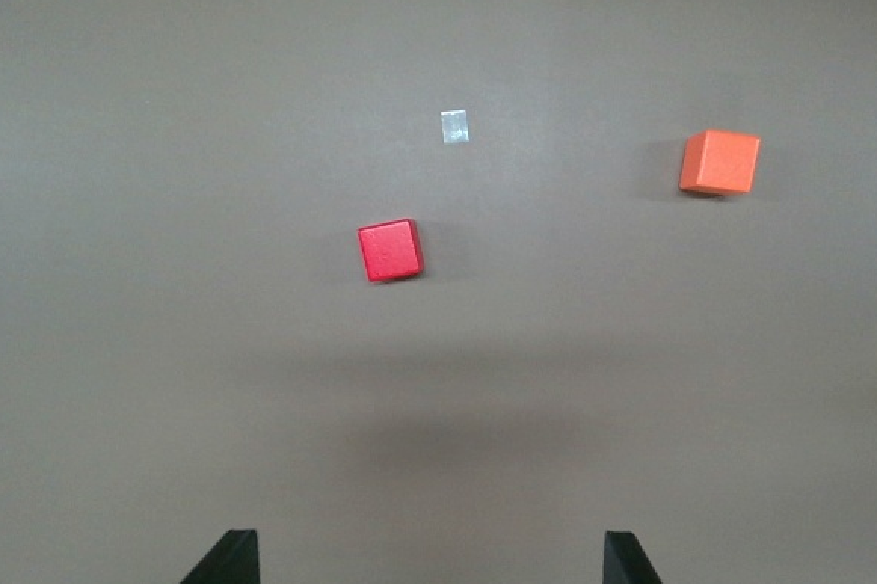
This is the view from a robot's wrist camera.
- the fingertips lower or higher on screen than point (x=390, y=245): Lower.
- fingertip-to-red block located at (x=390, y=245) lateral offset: Left: 6cm.
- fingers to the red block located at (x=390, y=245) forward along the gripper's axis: 37cm.
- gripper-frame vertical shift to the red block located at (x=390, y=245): Up: 10cm.
